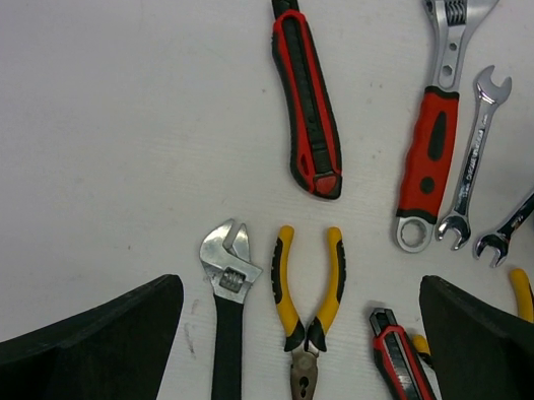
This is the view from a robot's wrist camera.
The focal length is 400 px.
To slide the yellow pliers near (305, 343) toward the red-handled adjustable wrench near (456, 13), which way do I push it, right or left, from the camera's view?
right
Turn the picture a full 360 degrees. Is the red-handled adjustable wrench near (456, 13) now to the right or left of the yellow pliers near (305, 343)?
right
